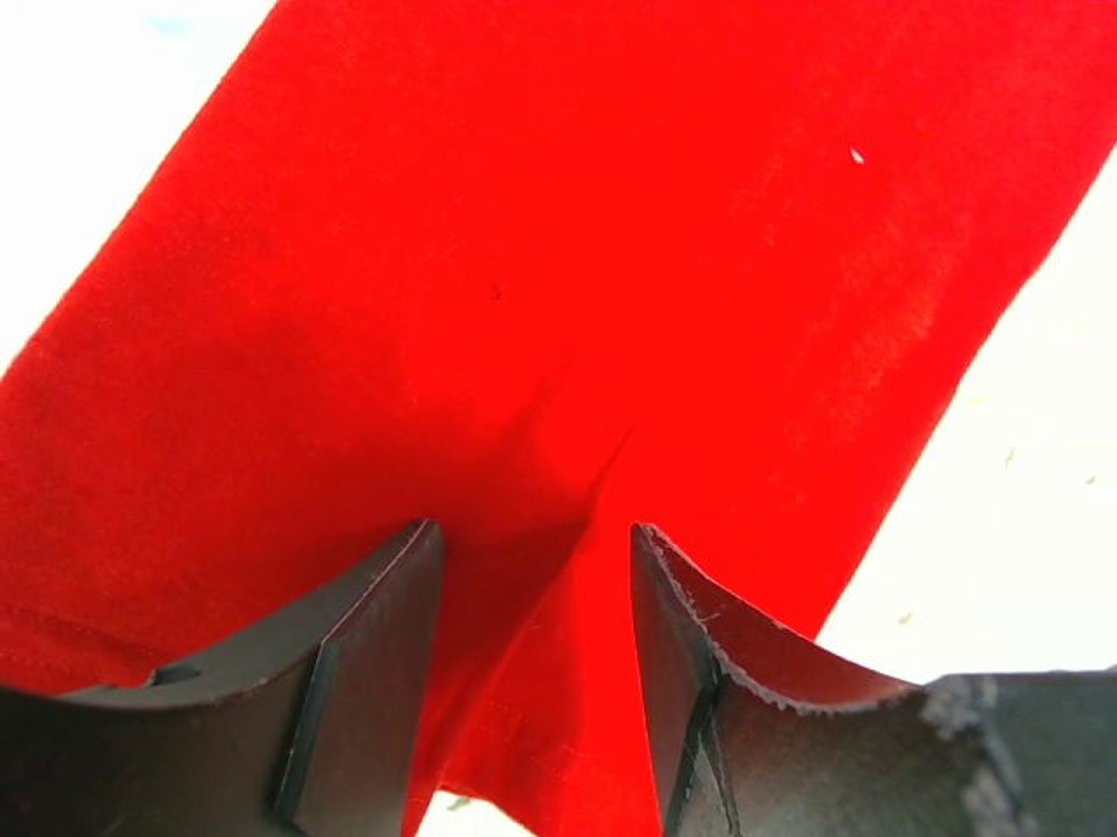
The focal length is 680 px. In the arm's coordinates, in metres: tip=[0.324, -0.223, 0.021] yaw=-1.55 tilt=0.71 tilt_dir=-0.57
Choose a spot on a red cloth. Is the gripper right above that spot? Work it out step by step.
Red cloth: at (536, 274)
Going straight down, the gripper lands at: (518, 523)
Error right in the picture ≈ 0.004 m
Error up in the picture ≈ 0.055 m
Picture right, in the arm's axes = (cos(yaw), sin(yaw)) = (cos(-1.55), sin(-1.55)) = (0.021, -1.000)
Picture up, in the arm's axes = (-sin(yaw), cos(yaw)) = (1.000, 0.021)
Move = error right * picture right + error up * picture up = 0.004 * (0.021, -1.000) + 0.055 * (1.000, 0.021) = (0.055, -0.003) m
Goal = tip + move = (0.324, -0.223) + (0.055, -0.003) = (0.379, -0.226) m
Length of the move = sqrt(0.055^2 + (-0.003)^2) = 0.055 m
Lined up (within 0.02 m)? 0.055 >= 0.02, so no
